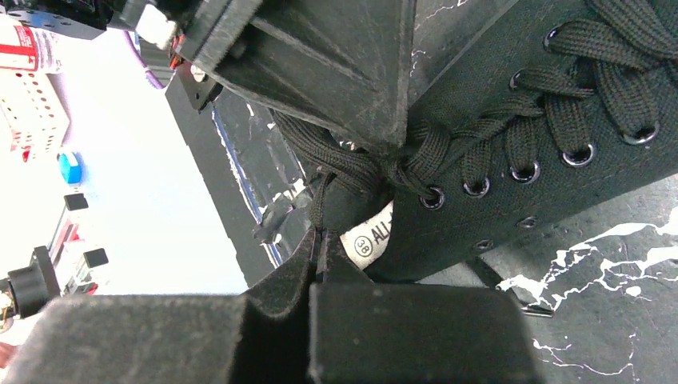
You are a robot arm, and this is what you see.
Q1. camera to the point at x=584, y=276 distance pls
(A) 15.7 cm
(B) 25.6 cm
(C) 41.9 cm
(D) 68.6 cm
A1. A

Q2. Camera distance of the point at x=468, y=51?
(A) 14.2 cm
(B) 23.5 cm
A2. A

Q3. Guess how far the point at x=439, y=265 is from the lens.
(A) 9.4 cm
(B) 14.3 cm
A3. B

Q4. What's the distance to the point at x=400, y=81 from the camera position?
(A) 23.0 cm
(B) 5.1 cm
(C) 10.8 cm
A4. C

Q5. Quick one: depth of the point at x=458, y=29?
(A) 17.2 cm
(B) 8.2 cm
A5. A

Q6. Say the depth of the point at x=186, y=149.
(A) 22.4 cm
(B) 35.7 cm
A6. B

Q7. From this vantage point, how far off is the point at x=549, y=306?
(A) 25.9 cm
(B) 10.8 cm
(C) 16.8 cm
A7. C

